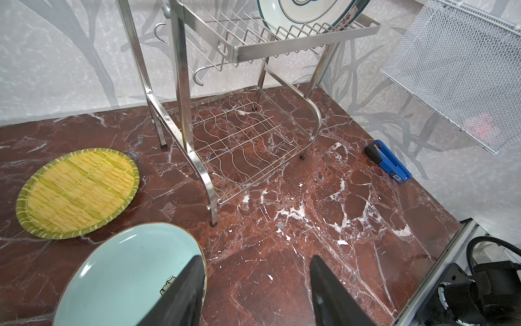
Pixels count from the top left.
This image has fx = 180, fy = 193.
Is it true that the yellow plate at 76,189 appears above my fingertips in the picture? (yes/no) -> yes
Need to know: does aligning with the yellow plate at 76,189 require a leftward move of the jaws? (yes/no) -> yes
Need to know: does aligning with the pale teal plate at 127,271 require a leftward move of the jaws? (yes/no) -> yes
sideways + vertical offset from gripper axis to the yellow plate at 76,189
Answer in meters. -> 0.352 meters left and 0.114 meters down
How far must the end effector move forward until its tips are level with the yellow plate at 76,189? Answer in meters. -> 0.238 meters
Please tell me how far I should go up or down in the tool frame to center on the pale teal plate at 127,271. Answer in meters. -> 0.197 meters down
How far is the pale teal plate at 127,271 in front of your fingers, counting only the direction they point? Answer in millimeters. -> 136 millimeters
